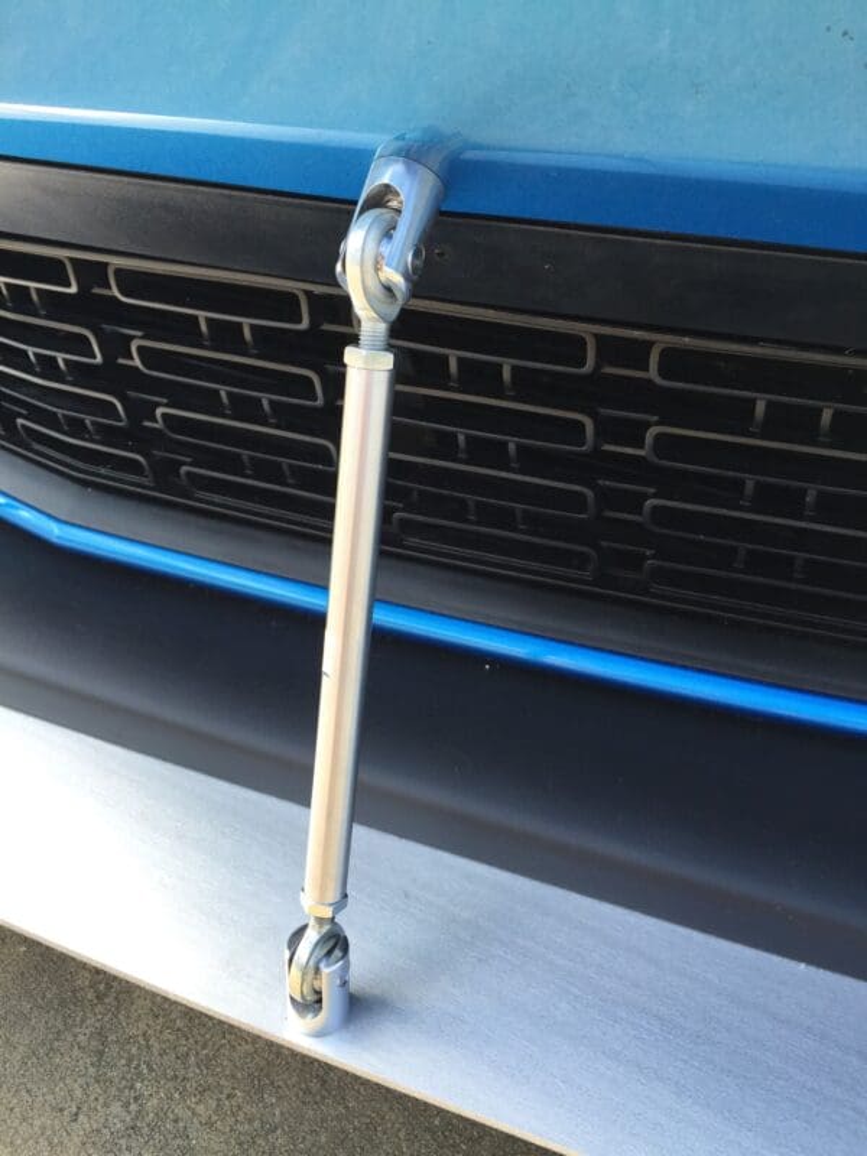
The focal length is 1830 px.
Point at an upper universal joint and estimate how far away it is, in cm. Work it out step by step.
Position in the image: (392, 227)
Edge pixels: (361, 324), (422, 137)
Span in pixels = √((422 - 361)² + (324 - 137)²) = 197 px
Physical span ≈ 5.7 cm
Depth = focal length · physical span / span in pixels = 1830 · 5.7 / 197 = 52.9 cm
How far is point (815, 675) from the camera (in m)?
0.669
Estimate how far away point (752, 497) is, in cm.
64.5
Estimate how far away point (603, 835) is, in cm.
64.1
